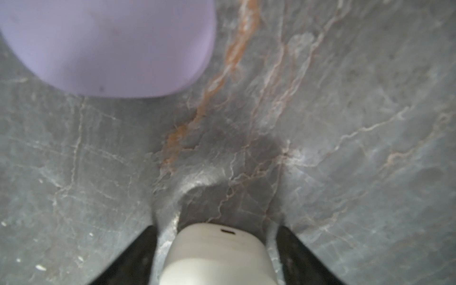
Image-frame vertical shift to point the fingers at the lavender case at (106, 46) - up
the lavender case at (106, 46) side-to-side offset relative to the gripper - left 3.0 centimeters
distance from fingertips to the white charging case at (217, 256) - 2.1 centimeters
